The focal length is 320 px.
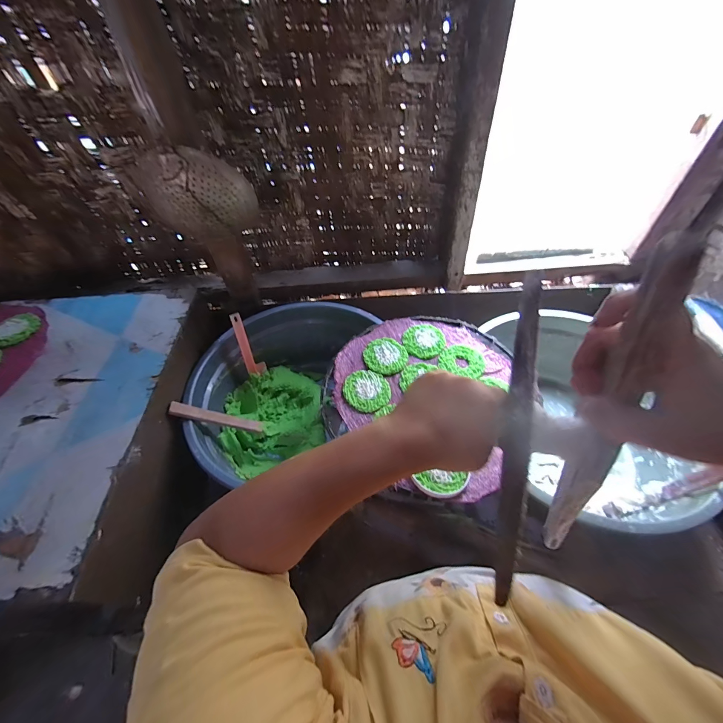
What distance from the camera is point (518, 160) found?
39.76 inches

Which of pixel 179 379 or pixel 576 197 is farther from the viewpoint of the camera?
pixel 576 197

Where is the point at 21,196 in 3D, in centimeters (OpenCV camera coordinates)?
(-72.3, -35.0, 68.4)

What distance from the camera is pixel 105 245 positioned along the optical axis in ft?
2.581

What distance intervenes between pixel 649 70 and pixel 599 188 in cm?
24.5

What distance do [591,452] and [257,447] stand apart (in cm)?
61.2

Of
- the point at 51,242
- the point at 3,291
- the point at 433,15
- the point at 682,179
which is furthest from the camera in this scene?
the point at 3,291

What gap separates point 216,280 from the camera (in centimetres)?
84.0

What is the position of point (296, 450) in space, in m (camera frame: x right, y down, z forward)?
(-0.135, 0.186, 0.672)

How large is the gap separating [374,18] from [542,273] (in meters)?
0.721

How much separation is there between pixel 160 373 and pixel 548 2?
1152mm

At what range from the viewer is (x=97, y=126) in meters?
0.591

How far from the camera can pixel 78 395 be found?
0.515 m

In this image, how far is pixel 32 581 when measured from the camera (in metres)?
0.352

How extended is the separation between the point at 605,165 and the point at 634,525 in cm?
86.9

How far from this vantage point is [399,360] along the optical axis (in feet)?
1.944

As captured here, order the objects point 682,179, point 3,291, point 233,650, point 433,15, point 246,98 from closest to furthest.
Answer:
point 233,650
point 433,15
point 246,98
point 682,179
point 3,291

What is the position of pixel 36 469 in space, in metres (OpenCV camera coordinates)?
(-0.440, 0.147, 0.436)

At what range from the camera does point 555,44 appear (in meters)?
0.789

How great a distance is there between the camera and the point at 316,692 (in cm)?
19.4

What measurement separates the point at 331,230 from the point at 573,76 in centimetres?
72.3

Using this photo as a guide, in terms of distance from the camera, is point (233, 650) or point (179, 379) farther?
point (179, 379)

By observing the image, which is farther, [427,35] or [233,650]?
[427,35]
